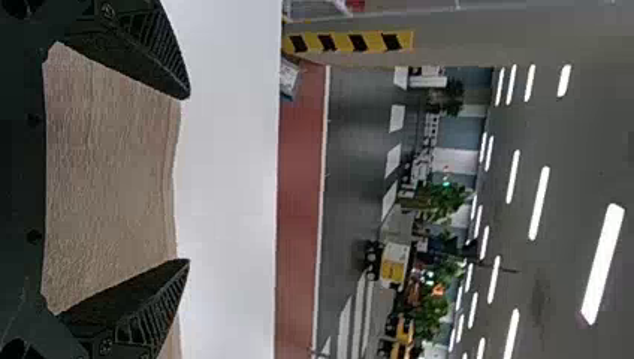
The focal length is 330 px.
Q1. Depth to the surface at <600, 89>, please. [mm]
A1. It's about 3860 mm away.

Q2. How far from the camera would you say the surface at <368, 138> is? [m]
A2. The depth is 4.79 m.

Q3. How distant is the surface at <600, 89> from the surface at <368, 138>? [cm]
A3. About 285 cm.

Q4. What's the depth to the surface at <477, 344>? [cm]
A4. Around 833 cm.

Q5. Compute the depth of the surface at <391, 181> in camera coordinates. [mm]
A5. It's about 7337 mm away.

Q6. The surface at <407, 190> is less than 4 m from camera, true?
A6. no

